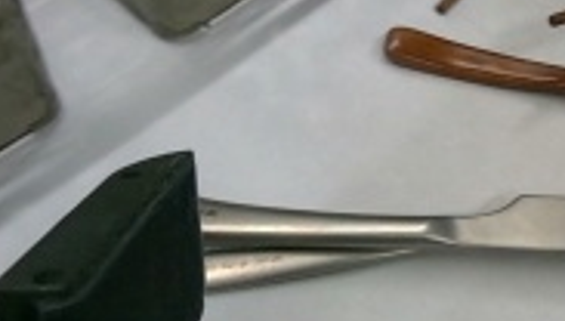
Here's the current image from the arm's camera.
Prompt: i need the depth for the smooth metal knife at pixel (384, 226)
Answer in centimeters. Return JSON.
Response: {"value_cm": 21.4}

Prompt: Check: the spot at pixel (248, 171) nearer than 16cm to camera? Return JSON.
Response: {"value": false}

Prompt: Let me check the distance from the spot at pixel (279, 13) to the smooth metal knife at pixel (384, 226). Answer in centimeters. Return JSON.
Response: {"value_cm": 10.7}

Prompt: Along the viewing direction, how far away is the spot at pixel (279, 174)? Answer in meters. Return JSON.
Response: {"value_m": 0.236}

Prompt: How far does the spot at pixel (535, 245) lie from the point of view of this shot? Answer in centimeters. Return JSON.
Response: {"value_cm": 20.5}

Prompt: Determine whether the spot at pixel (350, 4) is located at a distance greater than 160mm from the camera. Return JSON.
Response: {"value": true}

